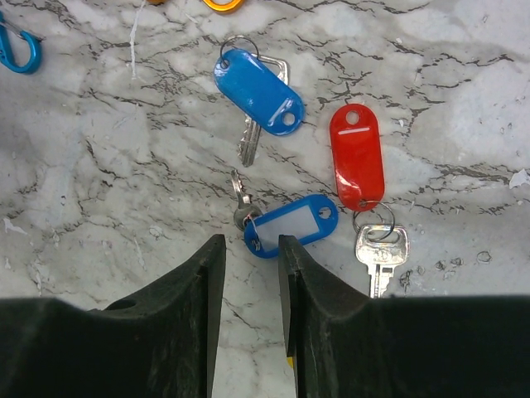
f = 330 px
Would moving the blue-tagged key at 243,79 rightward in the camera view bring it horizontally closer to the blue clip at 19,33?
No
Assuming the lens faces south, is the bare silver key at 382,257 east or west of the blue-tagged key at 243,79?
West
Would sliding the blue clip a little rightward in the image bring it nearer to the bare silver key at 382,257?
Yes
